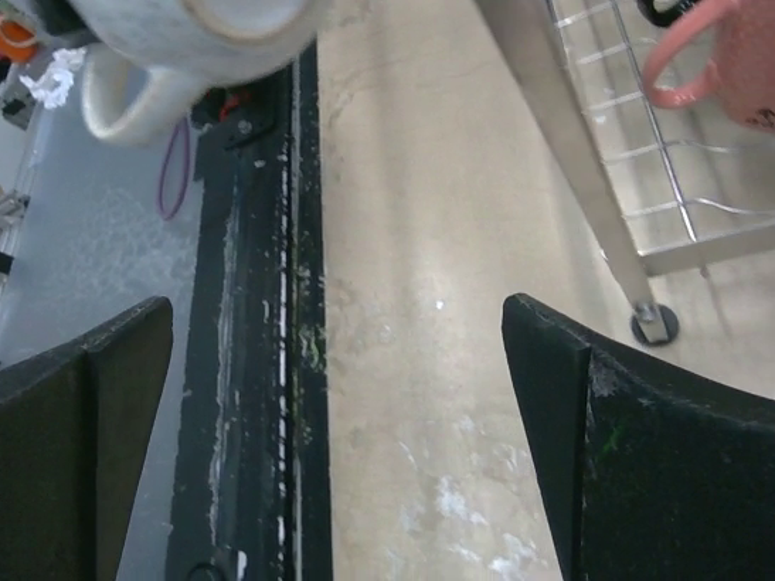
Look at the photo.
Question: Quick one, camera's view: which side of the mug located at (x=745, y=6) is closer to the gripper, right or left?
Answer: Left.

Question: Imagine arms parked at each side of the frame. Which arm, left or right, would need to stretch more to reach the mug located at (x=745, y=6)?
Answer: Left.

